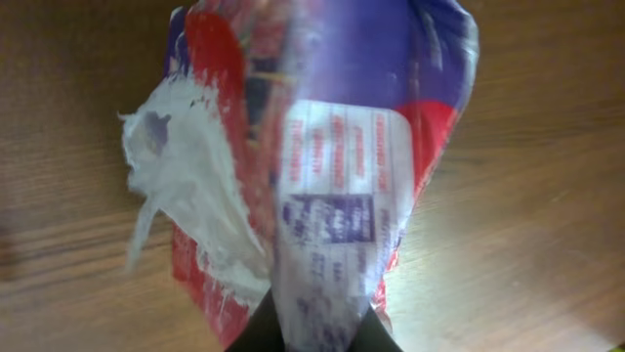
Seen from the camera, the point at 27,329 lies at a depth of 0.190 m.
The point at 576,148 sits 0.300 m from the camera.
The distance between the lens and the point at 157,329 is 0.086 m.
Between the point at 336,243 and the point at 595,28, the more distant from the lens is the point at 595,28.
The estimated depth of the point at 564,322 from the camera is 0.395 m.
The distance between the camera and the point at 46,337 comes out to 0.194 m.
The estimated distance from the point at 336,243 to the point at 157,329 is 0.054 m.
